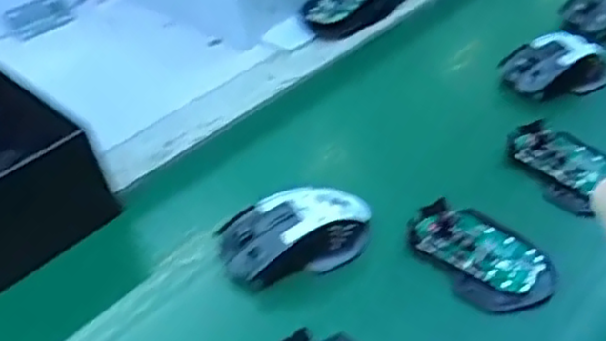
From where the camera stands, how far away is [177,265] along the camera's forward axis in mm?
521

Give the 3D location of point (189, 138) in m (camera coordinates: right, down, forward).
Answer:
(-0.098, -0.027, 0.628)

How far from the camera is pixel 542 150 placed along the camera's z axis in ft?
1.82

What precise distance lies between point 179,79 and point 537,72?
385 millimetres

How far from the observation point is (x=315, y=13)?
75.1 cm

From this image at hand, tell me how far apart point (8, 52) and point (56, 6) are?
75mm

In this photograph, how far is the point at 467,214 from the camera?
20.22 inches

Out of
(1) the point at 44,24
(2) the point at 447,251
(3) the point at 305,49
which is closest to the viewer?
(2) the point at 447,251

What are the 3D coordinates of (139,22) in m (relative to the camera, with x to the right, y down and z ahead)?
(-0.176, -0.162, 0.799)

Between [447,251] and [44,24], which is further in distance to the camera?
[44,24]

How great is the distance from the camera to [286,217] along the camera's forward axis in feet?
1.65

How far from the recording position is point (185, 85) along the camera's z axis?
0.77 meters

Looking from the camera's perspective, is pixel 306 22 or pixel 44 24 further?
pixel 44 24

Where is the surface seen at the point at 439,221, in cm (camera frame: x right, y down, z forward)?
(10.4, 3.9, 50.4)

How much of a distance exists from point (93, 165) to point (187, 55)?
0.26m

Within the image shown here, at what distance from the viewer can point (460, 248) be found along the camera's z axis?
49.2cm

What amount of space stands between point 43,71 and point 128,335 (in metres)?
0.44

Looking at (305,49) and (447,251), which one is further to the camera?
(305,49)

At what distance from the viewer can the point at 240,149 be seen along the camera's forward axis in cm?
75.1

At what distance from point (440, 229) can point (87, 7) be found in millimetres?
548

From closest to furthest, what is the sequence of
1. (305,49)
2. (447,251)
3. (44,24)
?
(447,251) < (305,49) < (44,24)

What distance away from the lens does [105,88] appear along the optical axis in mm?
816
